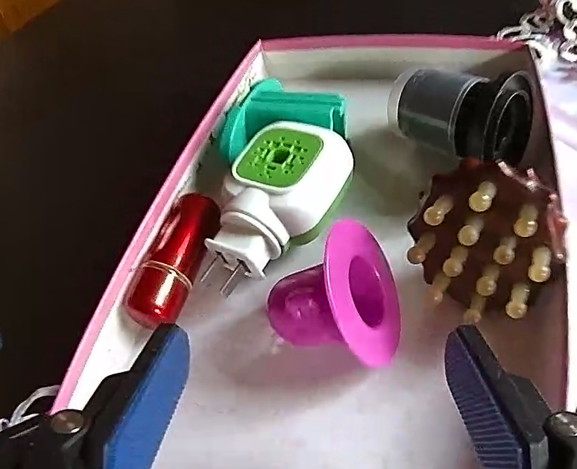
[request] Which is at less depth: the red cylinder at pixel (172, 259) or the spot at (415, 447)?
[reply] spot at (415, 447)
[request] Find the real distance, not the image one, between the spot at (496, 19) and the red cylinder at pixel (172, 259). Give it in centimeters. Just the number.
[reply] 31.1
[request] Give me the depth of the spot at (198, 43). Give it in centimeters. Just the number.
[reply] 39.6
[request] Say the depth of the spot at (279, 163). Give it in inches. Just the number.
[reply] 8.2
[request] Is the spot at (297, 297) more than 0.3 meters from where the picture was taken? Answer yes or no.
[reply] No
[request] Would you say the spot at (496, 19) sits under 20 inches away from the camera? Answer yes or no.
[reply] Yes
